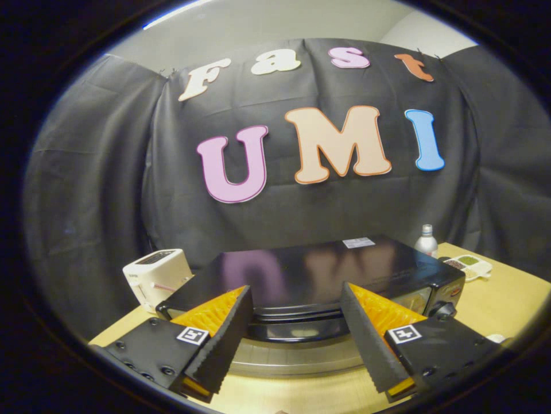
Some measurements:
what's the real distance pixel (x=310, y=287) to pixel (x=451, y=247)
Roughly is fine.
About 26 inches

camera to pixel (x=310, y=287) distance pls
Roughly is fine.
About 7 inches

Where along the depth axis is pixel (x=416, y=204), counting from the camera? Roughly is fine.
About 22 inches

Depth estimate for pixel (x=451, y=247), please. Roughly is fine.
About 18 inches

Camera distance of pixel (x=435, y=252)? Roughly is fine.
About 12 inches

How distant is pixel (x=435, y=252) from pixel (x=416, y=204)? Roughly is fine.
About 12 inches

